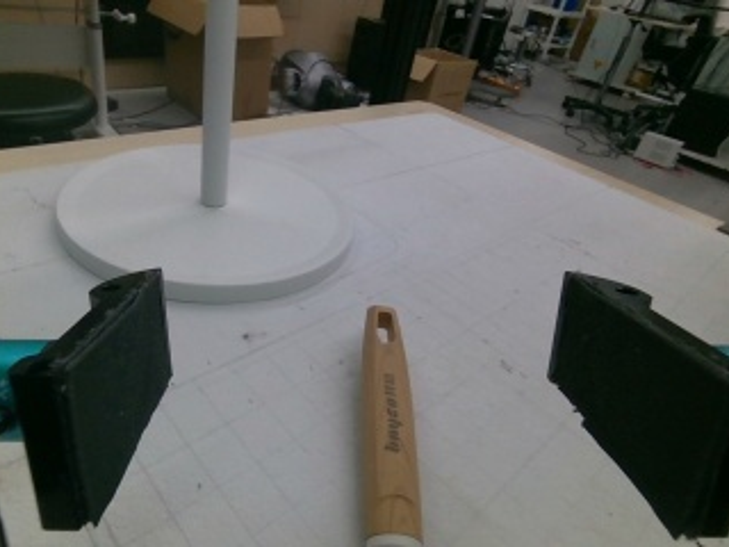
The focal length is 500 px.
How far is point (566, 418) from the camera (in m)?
0.255
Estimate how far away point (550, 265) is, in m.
0.384
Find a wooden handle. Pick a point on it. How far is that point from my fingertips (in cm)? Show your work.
Where the fingertips would meet: at (354, 306), depth: about 11.4 cm
Wooden handle: at (390, 466), depth: about 19.3 cm
Forward = object depth - fingertip depth = 19.3 - 11.4 = 7.9 cm
Right of the fingertips: about 2.1 cm
Down from the fingertips: about 6.8 cm
Distance = sqrt(forward^2 + right^2 + down^2) = sqrt(7.9^2 + 2.1^2 + 6.8^2) = 10.6 cm
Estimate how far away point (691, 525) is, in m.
0.065
